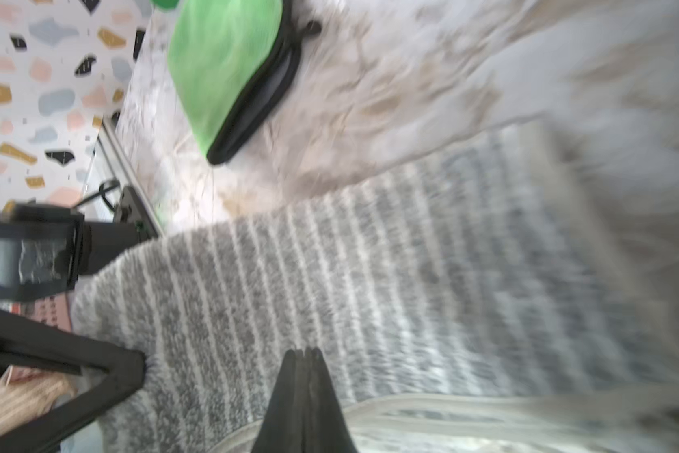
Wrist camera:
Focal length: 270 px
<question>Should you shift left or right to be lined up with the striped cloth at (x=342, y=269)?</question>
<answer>right</answer>
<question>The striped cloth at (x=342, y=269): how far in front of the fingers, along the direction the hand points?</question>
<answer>6 centimetres</answer>
